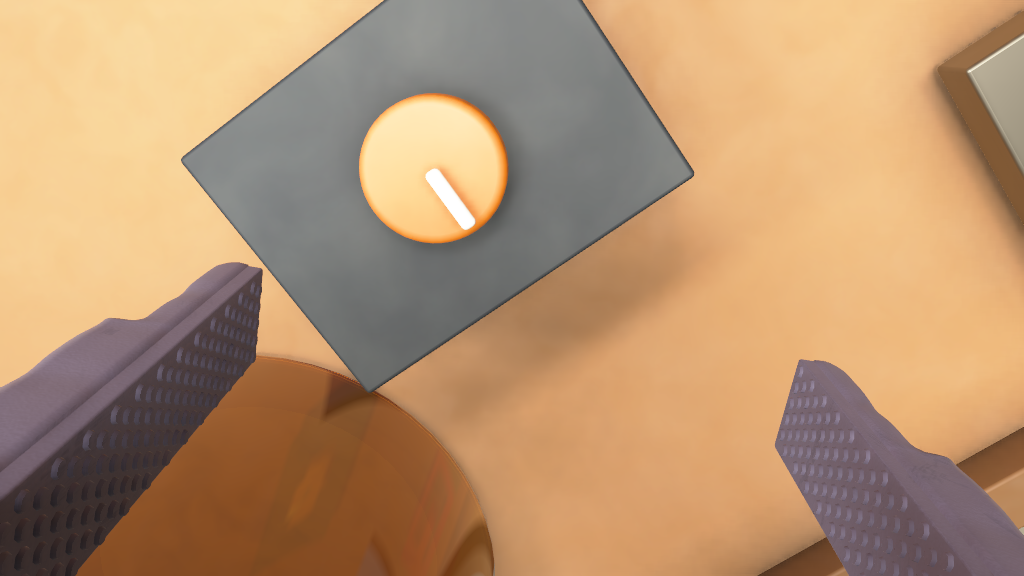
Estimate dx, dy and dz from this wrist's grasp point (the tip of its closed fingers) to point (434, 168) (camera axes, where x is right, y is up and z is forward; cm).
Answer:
(-3.2, 6.1, 10.8)

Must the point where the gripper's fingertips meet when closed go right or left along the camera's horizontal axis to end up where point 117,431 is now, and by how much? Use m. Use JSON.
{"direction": "left", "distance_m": 0.064}

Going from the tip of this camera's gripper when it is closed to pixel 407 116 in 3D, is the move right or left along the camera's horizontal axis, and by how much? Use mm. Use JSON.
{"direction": "left", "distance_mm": 41}

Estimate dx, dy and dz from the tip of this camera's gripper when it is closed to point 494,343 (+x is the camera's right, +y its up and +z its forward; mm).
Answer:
(-12, -12, 236)

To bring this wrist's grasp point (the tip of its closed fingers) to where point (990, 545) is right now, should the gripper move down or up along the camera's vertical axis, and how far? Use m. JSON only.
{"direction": "down", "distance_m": 0.022}

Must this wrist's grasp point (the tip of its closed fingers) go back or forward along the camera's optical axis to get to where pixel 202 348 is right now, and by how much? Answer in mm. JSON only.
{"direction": "back", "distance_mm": 40}

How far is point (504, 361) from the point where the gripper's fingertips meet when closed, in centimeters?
24.0

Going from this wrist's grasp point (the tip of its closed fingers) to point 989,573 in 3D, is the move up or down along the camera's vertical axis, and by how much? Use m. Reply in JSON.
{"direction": "down", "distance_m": 0.024}

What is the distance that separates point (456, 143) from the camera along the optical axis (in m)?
0.315

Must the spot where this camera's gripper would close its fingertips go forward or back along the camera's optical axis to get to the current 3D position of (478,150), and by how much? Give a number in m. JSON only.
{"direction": "forward", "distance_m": 0.107}

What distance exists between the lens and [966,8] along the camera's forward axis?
39.1 cm

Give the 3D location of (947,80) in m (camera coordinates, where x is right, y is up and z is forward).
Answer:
(0.198, 0.094, 0.388)

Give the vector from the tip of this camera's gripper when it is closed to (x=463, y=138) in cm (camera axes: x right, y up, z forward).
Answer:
(-2.1, 7.2, 10.6)

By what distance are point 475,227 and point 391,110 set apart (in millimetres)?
53

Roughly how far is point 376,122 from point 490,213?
54mm

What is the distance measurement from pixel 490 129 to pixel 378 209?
52 millimetres

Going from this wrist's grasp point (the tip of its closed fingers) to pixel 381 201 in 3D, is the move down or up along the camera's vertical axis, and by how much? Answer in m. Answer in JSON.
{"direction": "up", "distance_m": 0.050}

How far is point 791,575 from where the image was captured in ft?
1.510

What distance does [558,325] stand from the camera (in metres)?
0.440

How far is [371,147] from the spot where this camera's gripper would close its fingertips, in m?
0.140
